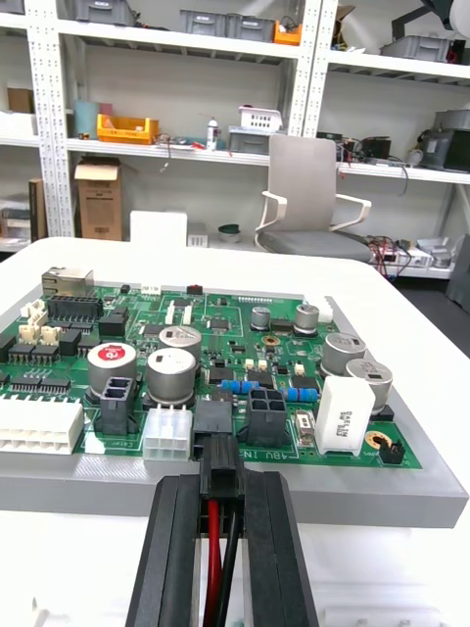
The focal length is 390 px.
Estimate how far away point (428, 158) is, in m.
2.681
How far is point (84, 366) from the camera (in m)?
0.170
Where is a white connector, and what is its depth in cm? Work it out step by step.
Pixel: (20, 425)
Opposite edges: (41, 452), (42, 400)
Size in pixels = √((42 − 41)² + (452 − 400)²) = 52 px
True size ≈ 1.7 cm
Distance = focal length × true size ÷ size in pixels = 390 × 1.7 ÷ 52 = 12.8 cm
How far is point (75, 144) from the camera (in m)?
2.195
